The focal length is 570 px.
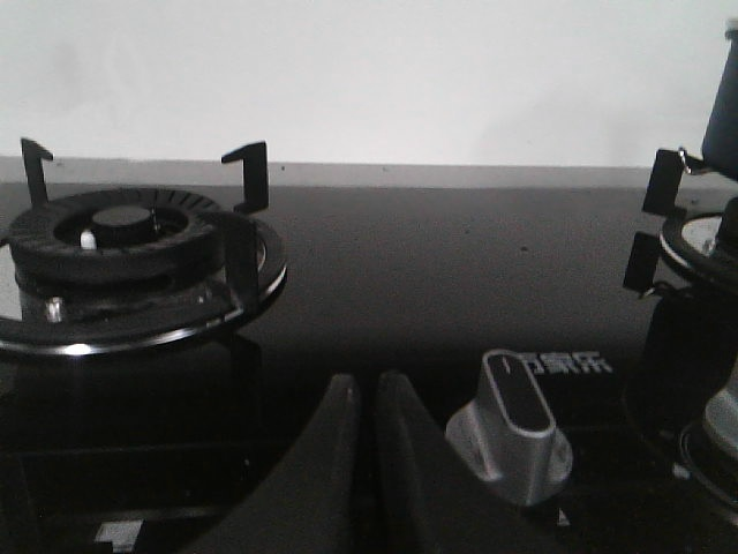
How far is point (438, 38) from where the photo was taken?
554 millimetres

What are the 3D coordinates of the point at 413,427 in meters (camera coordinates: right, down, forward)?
(0.007, 0.028, 0.090)

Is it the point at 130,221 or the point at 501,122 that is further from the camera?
the point at 501,122

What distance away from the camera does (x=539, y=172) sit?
592 millimetres

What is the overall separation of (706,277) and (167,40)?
481 millimetres

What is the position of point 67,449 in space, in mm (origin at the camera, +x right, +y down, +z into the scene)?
(-113, 73, 215)

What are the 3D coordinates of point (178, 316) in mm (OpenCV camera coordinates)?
(-95, 31, 284)

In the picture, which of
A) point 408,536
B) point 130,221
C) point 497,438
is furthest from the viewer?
point 130,221

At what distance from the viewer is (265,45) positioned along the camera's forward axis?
0.538 meters

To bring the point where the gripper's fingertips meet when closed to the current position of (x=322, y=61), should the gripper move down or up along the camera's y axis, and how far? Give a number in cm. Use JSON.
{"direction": "up", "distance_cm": 21.8}

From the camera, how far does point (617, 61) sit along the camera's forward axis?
0.583 meters

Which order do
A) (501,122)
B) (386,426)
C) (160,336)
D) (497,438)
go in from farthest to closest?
(501,122)
(160,336)
(497,438)
(386,426)

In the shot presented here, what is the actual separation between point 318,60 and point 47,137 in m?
0.275

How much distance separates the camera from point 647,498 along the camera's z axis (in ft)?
0.656

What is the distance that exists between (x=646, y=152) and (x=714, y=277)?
0.316 meters

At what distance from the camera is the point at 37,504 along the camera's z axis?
191 millimetres

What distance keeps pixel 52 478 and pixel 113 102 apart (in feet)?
1.426

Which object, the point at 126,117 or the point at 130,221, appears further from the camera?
the point at 126,117

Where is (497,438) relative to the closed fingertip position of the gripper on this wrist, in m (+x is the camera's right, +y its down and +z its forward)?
(0.041, 0.025, 0.064)

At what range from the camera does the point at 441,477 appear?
0.253ft

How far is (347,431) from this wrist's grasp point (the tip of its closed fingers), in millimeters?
28

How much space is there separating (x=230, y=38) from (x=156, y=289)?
31.7 centimetres

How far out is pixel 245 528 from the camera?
0.063 m

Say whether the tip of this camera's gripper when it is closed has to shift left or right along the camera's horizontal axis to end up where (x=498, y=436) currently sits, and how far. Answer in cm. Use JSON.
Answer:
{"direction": "right", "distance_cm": 4.1}

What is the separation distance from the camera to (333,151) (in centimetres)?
58.8

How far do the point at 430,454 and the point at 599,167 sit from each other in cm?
59.8

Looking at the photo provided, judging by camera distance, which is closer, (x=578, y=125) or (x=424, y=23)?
(x=424, y=23)
